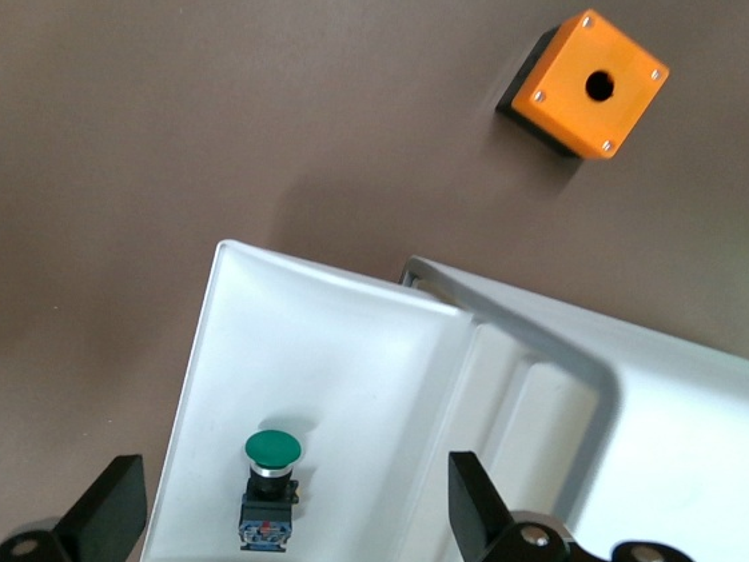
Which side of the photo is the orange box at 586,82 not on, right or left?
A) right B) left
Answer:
B)
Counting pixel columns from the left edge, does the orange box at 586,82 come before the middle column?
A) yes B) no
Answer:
B)
